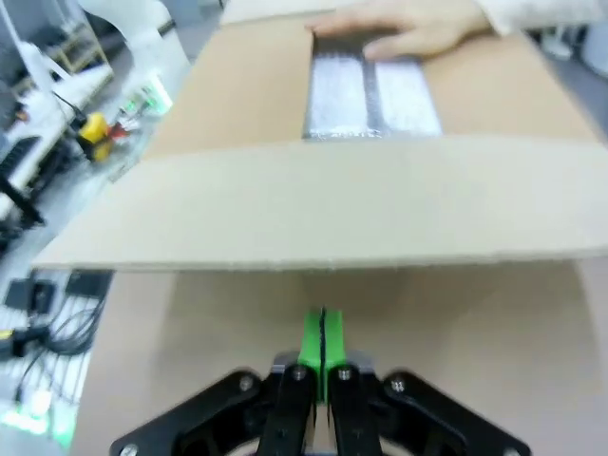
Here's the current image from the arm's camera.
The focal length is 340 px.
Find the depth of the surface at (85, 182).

25.4 inches

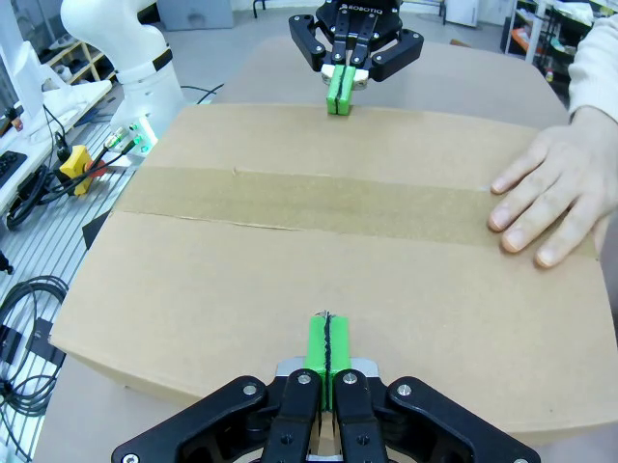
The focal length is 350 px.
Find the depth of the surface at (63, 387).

9.9 inches

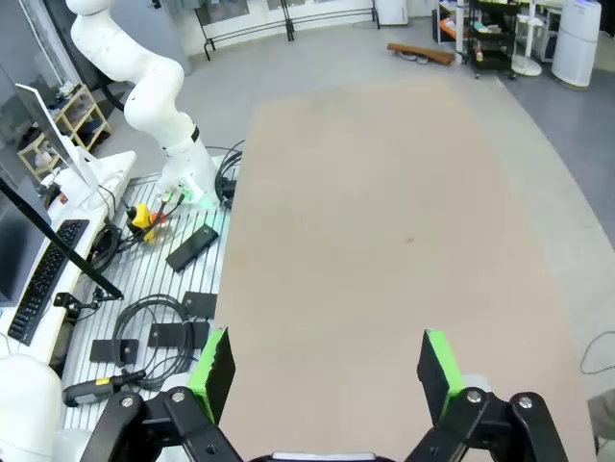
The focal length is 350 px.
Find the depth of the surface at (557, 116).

81.3 inches

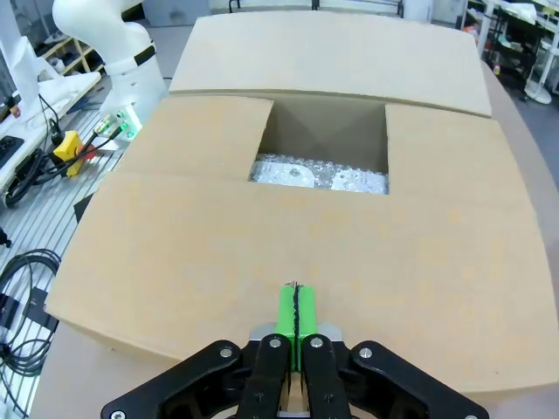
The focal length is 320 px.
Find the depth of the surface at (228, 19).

12.9 inches

